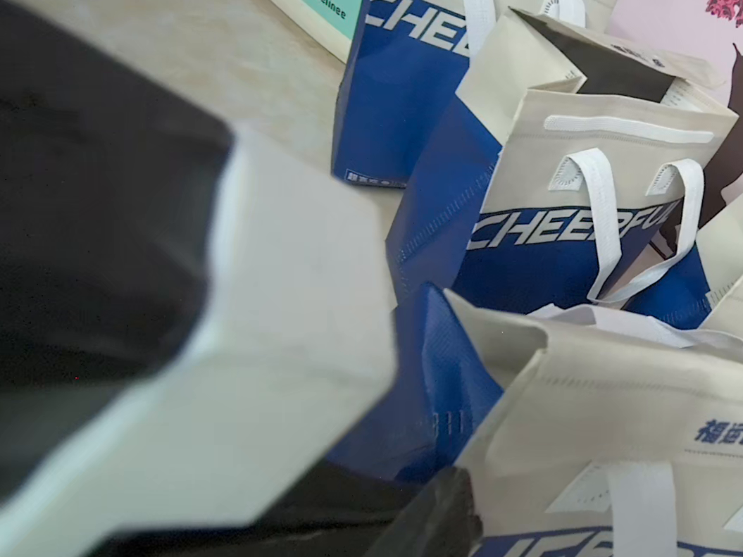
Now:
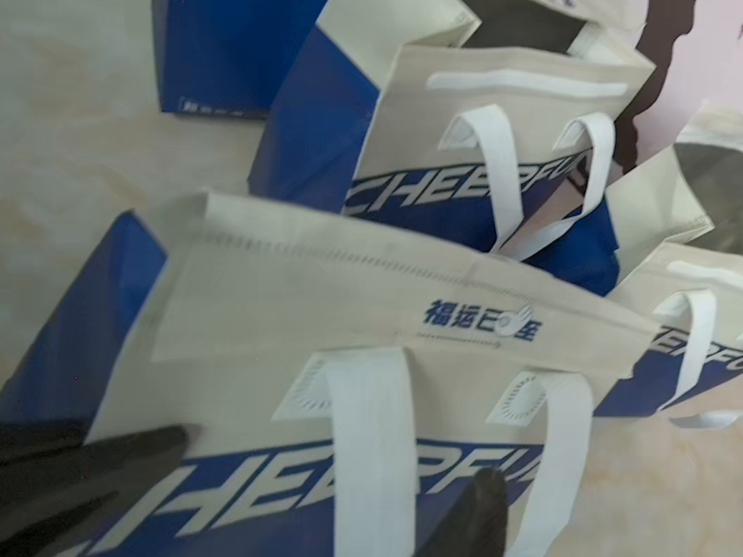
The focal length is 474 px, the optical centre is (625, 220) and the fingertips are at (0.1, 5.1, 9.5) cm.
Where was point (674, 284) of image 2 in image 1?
out of view
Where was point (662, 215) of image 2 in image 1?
out of view
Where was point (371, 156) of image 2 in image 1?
[493, 196]
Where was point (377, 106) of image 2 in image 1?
[499, 157]
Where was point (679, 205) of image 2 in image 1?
out of view
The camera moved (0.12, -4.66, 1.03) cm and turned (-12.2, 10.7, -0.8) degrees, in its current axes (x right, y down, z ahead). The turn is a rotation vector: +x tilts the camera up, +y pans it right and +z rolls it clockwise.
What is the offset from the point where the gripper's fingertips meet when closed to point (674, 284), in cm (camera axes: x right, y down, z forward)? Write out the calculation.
Same point in image 1: out of view, so can't triangulate
Estimated depth ≈ 31.3 cm
Right of the camera ≈ 3.2 cm
Down from the camera ≈ 3.9 cm
From the fingertips = (right, down, depth) - fingertips = (3.2, 3.9, 31.3) - (0.1, 5.1, 9.5) = (3.1, -1.2, 21.8) cm
Between the fingers? no
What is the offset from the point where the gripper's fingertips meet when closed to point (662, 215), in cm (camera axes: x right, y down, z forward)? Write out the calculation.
Same point in image 1: out of view, so can't triangulate
Estimated depth ≈ 33.4 cm
Right of the camera = (x - centre x) * depth / focal length = (662 - 625) * 33.4 / 474 = 2.6 cm
Down from the camera = (y - centre y) * depth / focal length = (215 - 220) * 33.4 / 474 = -0.4 cm
From the fingertips = (right, down, depth) - fingertips = (2.6, -0.4, 33.4) - (0.1, 5.1, 9.5) = (2.5, -5.5, 23.9) cm
Between the fingers? no
